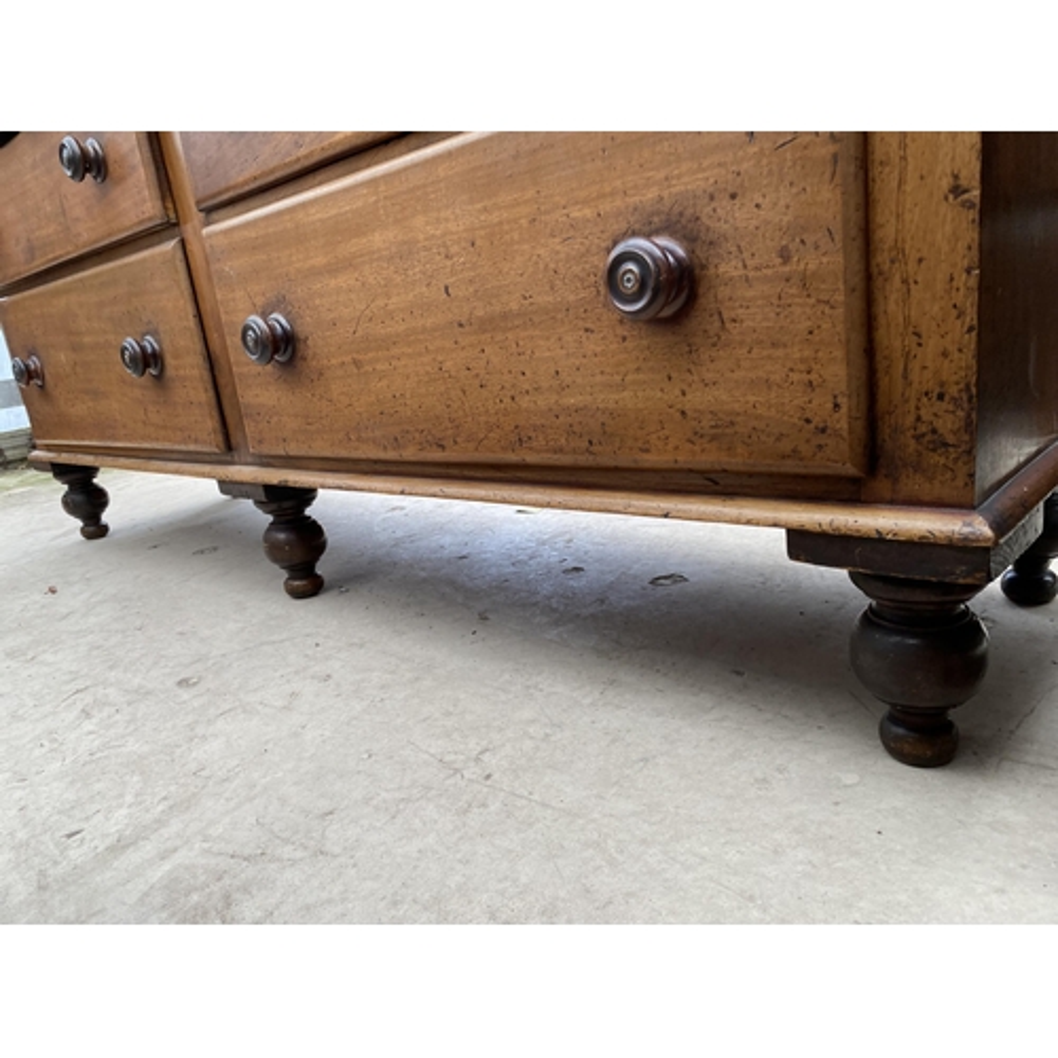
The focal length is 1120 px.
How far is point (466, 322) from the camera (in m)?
0.973
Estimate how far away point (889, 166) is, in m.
0.728
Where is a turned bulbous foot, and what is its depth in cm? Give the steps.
Position in the image: (919, 663)
Opposite edges: (910, 580), (927, 767)
Apparent span = sqrt((927 - 910)^2 + (767 - 580)^2) = 188 px
Actual span ≈ 13.5 cm
Depth = focal length * actual span / apparent span = 1120 * 13.5 / 188 = 80.4 cm
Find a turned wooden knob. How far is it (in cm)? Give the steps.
Position in the image: (648, 278)
Opposite edges: (608, 288), (690, 267)
Apparent span = sqrt((690 - 608)^2 + (288 - 267)^2) = 85 px
Actual span ≈ 6.2 cm
Depth = focal length * actual span / apparent span = 1120 * 6.2 / 85 = 81.7 cm
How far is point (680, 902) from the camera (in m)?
0.736
